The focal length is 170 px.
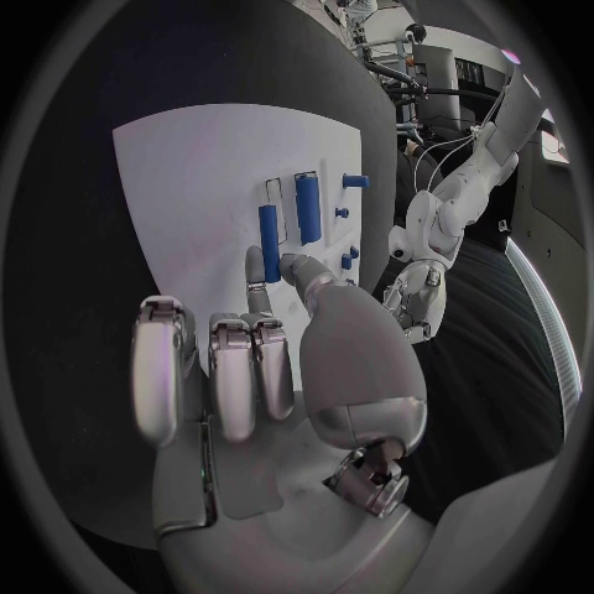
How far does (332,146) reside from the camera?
0.211 m

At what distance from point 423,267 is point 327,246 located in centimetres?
16.1

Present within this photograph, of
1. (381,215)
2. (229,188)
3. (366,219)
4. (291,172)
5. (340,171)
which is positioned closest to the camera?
(229,188)

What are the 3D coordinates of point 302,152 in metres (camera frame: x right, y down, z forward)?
(0.011, -0.140, 0.175)

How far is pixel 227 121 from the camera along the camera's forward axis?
106 mm

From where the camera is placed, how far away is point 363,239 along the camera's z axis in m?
0.388

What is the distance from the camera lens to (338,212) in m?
0.245

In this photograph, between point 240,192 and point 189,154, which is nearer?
point 189,154

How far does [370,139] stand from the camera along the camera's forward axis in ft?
1.040

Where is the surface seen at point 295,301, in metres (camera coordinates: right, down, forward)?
(0.003, 0.007, 0.216)

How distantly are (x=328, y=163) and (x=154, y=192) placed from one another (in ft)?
0.706

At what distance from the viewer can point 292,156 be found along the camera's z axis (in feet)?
0.545

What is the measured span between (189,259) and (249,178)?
0.080 metres

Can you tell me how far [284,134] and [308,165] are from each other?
0.049m

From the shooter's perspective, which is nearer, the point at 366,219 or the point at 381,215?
the point at 366,219

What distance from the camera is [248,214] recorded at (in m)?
0.148

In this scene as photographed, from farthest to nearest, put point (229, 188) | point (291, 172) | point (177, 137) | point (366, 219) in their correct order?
1. point (366, 219)
2. point (291, 172)
3. point (229, 188)
4. point (177, 137)

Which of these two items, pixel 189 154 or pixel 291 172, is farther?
pixel 291 172

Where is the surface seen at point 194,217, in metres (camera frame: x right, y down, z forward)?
(-0.078, -0.049, 0.112)

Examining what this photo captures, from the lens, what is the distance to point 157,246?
95 millimetres

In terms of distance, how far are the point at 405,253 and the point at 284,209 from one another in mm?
227

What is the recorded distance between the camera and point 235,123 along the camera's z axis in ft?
0.364

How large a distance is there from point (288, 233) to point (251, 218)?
0.051 meters
